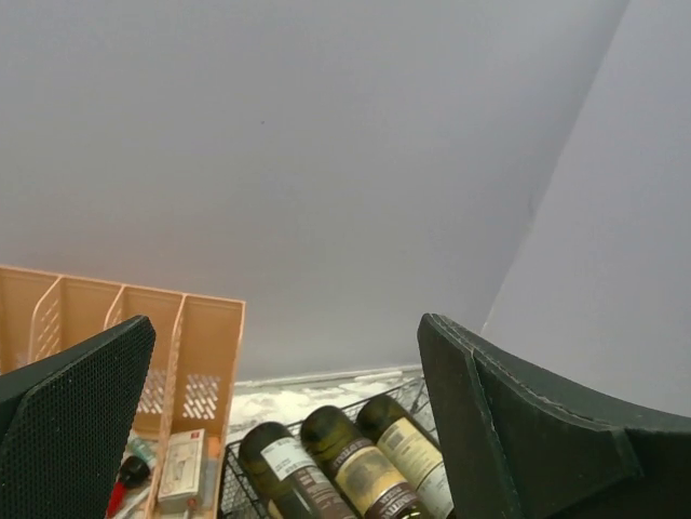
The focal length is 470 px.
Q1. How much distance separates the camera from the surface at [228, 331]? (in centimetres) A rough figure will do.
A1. about 64 cm

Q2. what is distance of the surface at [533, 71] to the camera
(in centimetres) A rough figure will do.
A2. about 85 cm

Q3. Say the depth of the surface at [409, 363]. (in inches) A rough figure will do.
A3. about 43 in

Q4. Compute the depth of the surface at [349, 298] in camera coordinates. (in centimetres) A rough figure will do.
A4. about 91 cm

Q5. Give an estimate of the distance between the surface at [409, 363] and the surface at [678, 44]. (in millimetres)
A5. about 762 mm

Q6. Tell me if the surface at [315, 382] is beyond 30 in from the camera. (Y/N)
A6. Y

